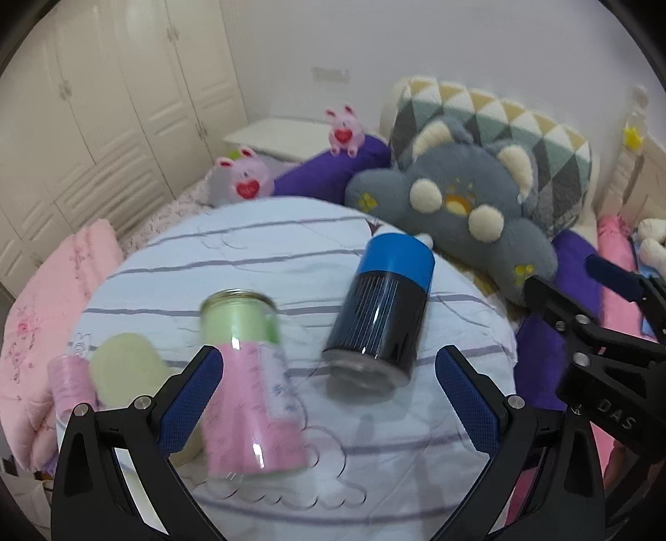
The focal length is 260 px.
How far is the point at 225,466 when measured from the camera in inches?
4.06

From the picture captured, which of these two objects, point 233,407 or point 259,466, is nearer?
point 259,466

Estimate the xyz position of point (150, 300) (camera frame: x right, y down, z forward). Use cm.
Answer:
(-22.0, 3.3, 26.5)

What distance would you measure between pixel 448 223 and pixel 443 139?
0.781 feet

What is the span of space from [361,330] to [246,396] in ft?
0.264

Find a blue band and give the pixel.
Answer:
[397,259]

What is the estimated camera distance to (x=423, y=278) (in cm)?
18.1

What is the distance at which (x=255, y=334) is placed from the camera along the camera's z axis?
165mm

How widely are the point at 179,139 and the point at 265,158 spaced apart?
922 millimetres

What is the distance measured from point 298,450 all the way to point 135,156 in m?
1.913

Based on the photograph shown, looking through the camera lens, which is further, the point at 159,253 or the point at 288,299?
the point at 159,253

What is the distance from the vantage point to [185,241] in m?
0.327

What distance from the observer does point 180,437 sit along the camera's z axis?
64 millimetres

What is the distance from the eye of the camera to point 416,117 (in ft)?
2.212

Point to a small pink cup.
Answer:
[69,385]

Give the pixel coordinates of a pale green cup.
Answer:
(125, 371)

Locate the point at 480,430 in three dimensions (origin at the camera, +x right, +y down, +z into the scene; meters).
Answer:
(0.052, 0.053, 0.063)

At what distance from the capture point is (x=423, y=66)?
679mm

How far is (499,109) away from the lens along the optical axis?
0.517 m

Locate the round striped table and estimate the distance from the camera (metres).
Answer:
(267, 246), 0.296 metres

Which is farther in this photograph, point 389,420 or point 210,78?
point 210,78
